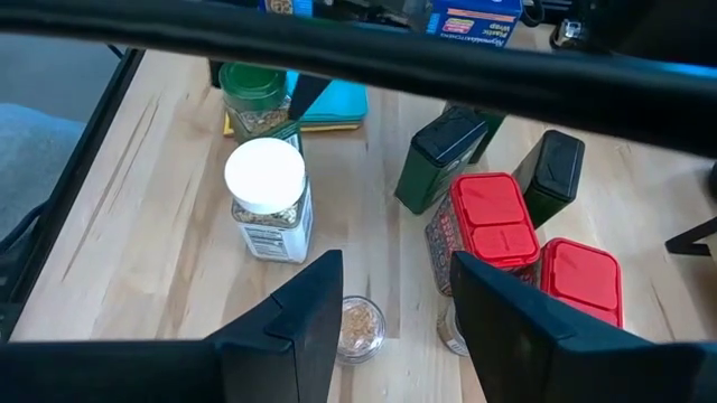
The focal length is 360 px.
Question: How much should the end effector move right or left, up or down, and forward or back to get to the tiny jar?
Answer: 0.013 m left, 0.091 m down and 0.081 m forward.

